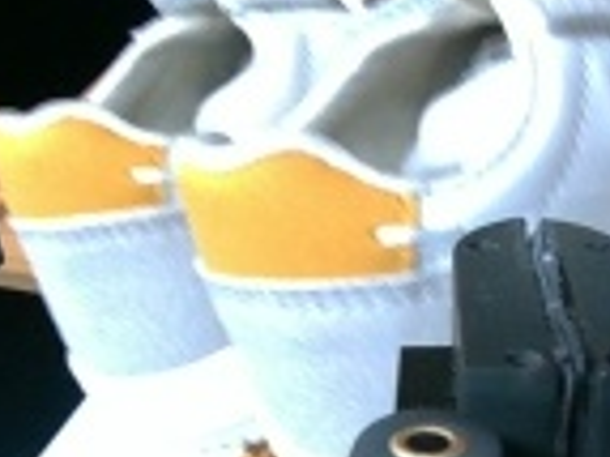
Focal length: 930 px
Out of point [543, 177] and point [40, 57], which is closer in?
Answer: Point [543, 177].
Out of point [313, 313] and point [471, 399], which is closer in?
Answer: Point [471, 399].
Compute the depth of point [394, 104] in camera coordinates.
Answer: 0.156 m.
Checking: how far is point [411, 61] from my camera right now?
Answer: 0.156 m.
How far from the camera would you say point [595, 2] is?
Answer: 0.136 m.
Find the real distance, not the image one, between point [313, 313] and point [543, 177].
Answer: 0.038 m.
